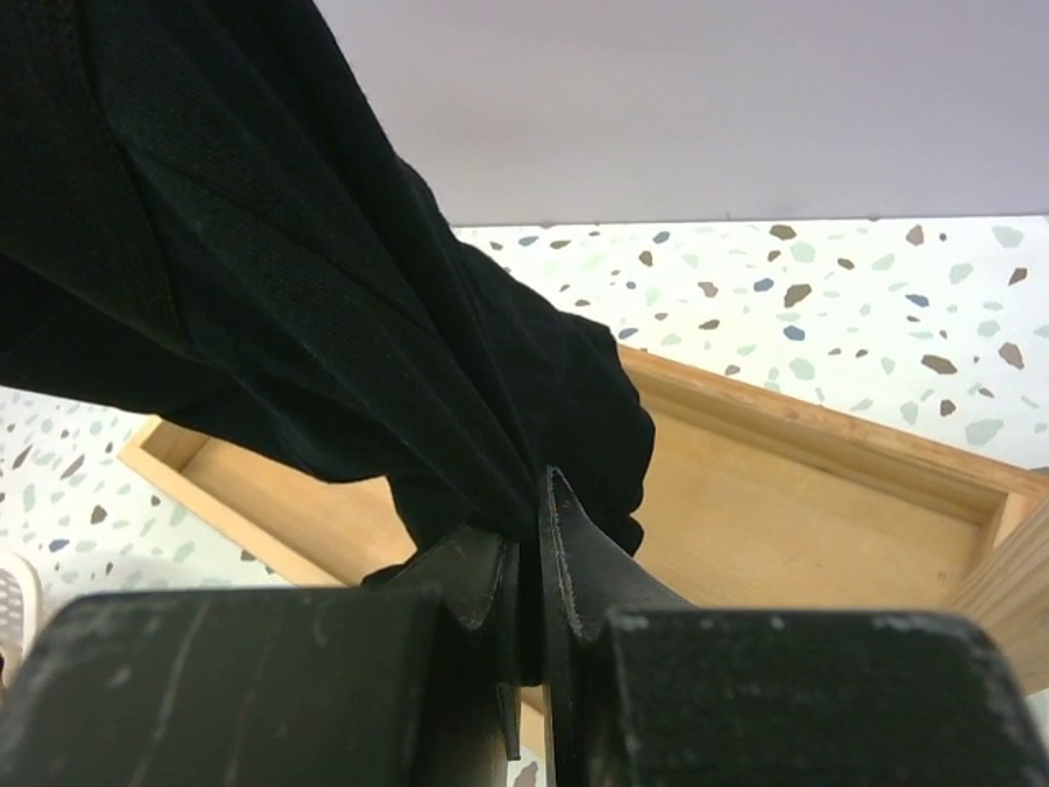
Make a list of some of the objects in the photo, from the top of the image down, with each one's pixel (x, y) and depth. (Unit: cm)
- wooden tray: [762, 497]; 39.7 cm
- white mesh basket: [20, 589]; 40.5 cm

